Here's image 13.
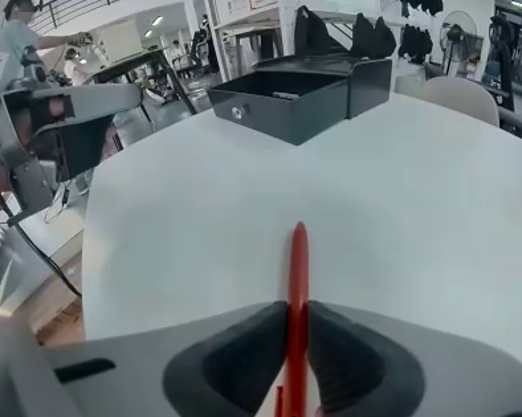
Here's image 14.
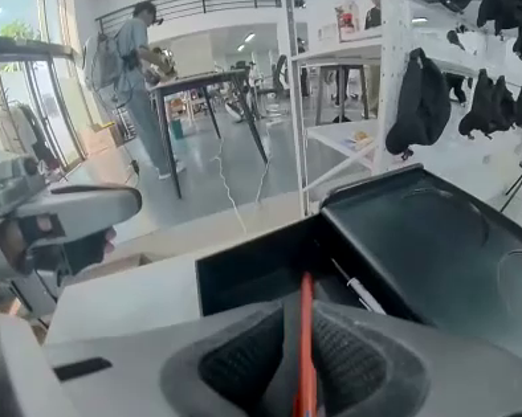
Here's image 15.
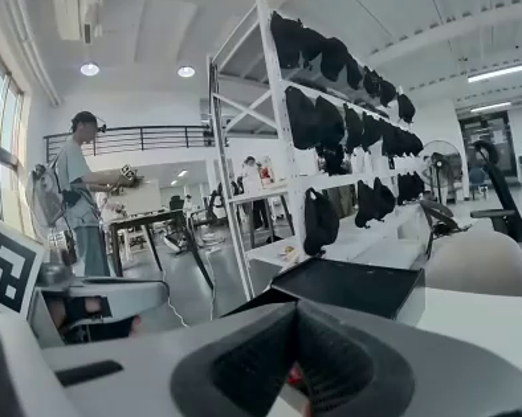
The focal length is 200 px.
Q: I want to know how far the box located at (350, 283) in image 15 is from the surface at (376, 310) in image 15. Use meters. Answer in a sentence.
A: The vector from the box located at (350, 283) in image 15 to the surface at (376, 310) in image 15 has a length of 0.086 m.
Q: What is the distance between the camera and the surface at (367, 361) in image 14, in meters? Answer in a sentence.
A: In camera coordinates, the surface at (367, 361) in image 14 has a depth of 0.060 m.
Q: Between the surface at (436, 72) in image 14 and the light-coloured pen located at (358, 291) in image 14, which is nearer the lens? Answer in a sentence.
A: Between the light-coloured pen located at (358, 291) in image 14 and the surface at (436, 72) in image 14, the lens is nearest to the light-coloured pen located at (358, 291) in image 14.
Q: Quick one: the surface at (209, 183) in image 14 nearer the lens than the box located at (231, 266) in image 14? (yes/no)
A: no
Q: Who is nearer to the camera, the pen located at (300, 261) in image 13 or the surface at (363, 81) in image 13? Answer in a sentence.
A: Comparing the pen located at (300, 261) in image 13 and the surface at (363, 81) in image 13, the smaller distance from the camera belongs to the pen located at (300, 261) in image 13.
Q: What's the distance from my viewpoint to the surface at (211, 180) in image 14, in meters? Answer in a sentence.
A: Relative to the camera, the surface at (211, 180) in image 14 sits at a depth of 1.625 m.
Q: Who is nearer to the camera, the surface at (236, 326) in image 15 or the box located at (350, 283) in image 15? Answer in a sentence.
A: Of the surface at (236, 326) in image 15 and the box located at (350, 283) in image 15, the lower depth value goes to the surface at (236, 326) in image 15.
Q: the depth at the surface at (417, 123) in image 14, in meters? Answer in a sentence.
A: The surface at (417, 123) in image 14 appears at a camera distance of 0.329 m.
